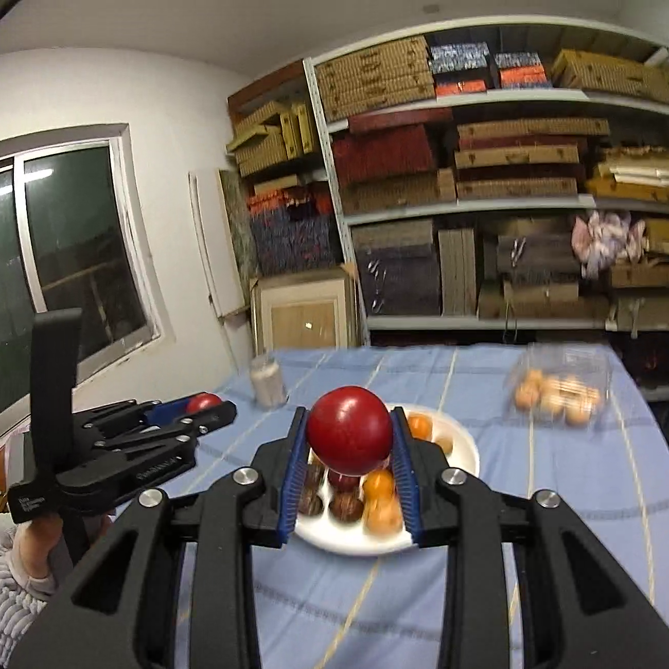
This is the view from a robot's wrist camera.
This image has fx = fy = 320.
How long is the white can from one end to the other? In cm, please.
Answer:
10.5
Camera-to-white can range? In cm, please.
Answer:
58.8
